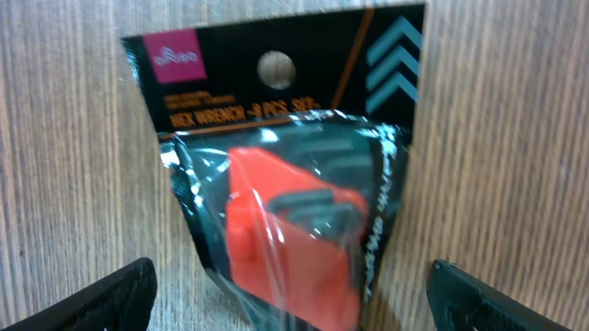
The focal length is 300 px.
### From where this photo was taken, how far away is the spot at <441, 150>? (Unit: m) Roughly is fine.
0.09 m

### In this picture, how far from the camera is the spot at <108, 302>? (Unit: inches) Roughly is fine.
3 in

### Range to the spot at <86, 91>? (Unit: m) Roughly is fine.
0.11 m

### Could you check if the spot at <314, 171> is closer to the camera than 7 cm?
nope

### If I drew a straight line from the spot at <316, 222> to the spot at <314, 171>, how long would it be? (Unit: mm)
15 mm

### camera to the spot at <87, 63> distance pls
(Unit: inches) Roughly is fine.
4 in

